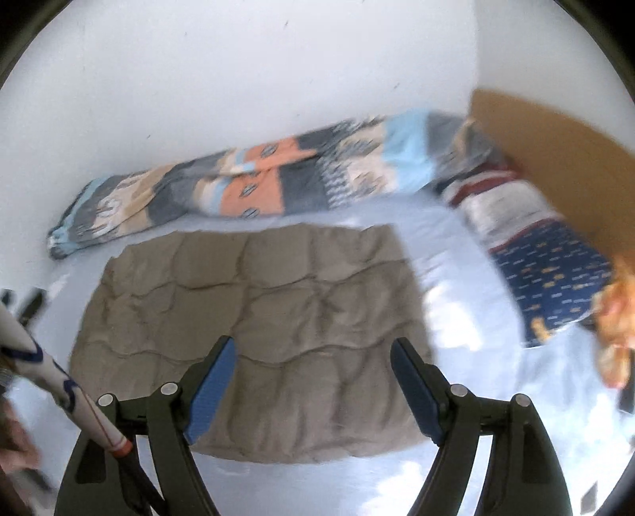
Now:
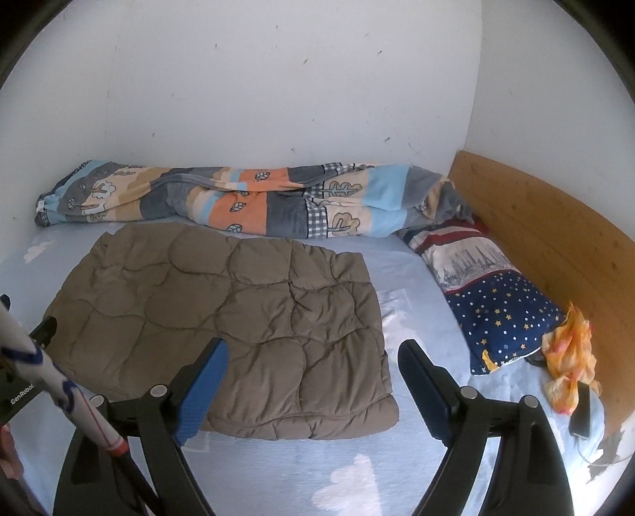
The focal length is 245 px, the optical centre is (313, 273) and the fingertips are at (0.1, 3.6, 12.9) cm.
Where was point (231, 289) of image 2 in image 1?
[246, 299]
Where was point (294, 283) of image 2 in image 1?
[318, 278]
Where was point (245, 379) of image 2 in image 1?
[272, 410]
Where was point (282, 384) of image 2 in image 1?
[315, 410]
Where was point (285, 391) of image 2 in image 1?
[318, 418]
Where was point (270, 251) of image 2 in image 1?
[284, 242]
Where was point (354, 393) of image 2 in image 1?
[398, 406]
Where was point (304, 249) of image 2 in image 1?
[323, 233]
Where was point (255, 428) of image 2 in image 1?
[290, 458]
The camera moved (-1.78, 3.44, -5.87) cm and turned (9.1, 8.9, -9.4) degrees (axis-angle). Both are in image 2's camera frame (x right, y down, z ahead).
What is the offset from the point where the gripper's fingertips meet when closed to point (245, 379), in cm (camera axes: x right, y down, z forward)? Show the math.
In image 1: (272, 410)
Lens distortion: too large to triangulate
Depth by eye ≈ 21.4 cm
Right of the camera ≈ -6.6 cm
Down from the camera ≈ 10.2 cm
From the fingertips = (right, down, depth) - fingertips = (-6.6, 10.2, 21.4) - (0.1, 3.6, 12.9) = (-6.7, 6.6, 8.5) cm
Is that point where the fingertips would close? no
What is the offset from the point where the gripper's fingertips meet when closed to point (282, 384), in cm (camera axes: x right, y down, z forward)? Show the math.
In image 1: (315, 410)
Lens distortion: too large to triangulate
Depth by eye ≈ 22.1 cm
Right of the camera ≈ -3.0 cm
Down from the camera ≈ 10.8 cm
From the fingertips = (right, down, depth) - fingertips = (-3.0, 10.8, 22.1) - (0.1, 3.6, 12.9) = (-3.1, 7.2, 9.2) cm
Is that point where the fingertips would close? no
